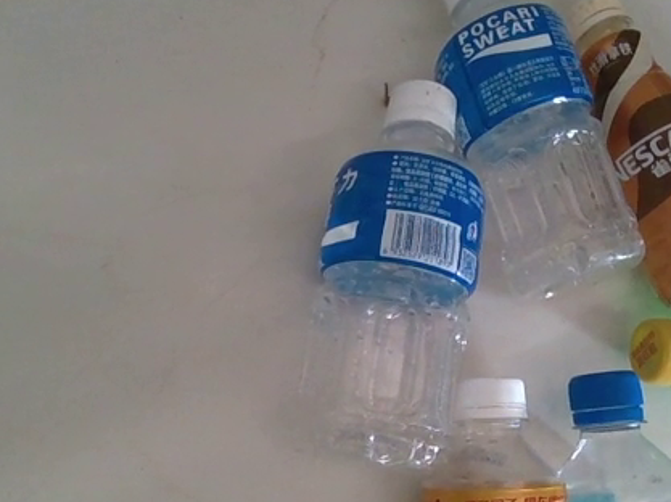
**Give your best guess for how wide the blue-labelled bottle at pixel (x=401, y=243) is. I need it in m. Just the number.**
0.060

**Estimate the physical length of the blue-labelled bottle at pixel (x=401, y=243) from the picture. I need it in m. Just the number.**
0.155

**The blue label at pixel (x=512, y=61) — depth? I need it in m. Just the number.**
0.263

